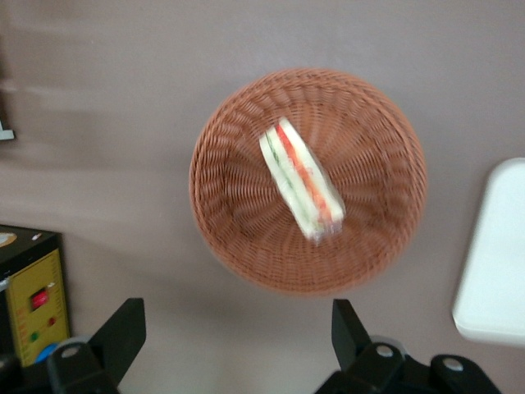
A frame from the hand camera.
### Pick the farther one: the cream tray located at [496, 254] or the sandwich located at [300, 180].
cream tray

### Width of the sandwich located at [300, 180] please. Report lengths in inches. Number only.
2

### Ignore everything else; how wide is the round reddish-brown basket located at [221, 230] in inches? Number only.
11

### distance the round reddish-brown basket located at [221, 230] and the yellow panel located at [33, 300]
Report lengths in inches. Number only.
12

